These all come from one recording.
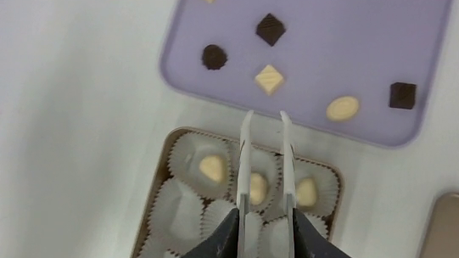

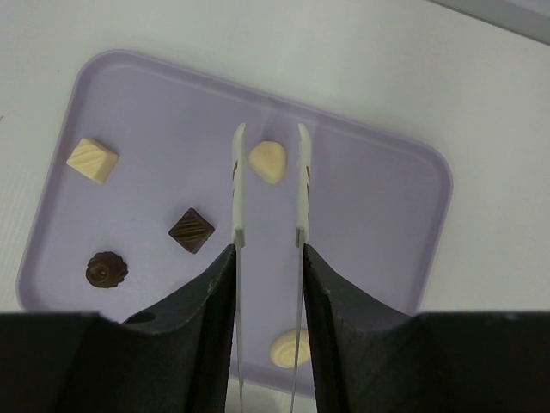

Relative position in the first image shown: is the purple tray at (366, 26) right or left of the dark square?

right

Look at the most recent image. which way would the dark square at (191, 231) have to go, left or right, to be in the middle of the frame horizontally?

right

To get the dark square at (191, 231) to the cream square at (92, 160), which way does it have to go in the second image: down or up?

up

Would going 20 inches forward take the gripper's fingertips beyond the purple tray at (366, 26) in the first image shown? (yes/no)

yes

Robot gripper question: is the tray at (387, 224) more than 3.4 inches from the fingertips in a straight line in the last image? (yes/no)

yes

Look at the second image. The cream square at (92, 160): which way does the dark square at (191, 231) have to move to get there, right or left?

left

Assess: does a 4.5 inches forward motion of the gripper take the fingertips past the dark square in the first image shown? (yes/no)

no

